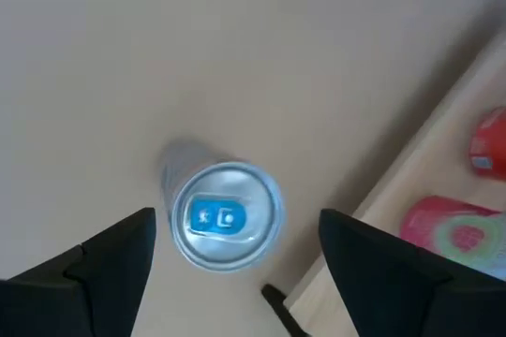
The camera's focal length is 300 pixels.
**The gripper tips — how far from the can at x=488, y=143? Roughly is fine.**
About 0.26 m straight-line.

